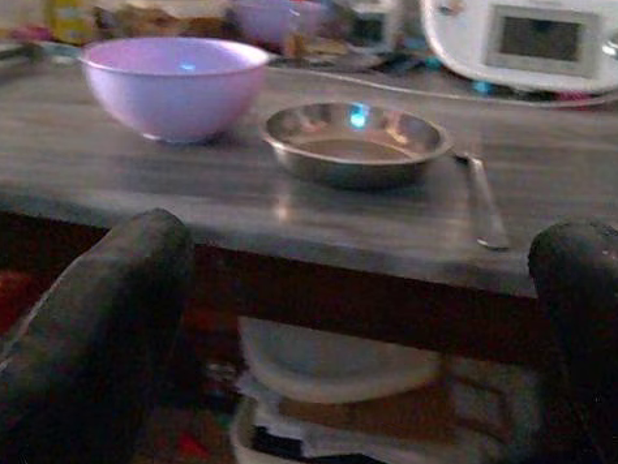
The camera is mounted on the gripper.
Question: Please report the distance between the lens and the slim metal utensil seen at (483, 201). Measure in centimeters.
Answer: Around 34.4 centimeters.

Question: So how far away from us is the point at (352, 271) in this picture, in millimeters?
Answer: Around 284 millimeters.

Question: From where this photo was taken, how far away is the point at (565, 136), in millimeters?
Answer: Around 485 millimeters.

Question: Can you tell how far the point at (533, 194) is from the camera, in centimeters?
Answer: Around 35.9 centimeters.

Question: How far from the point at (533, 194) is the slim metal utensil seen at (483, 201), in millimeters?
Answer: Around 44 millimeters.

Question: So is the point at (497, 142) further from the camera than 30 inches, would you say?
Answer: Nope.

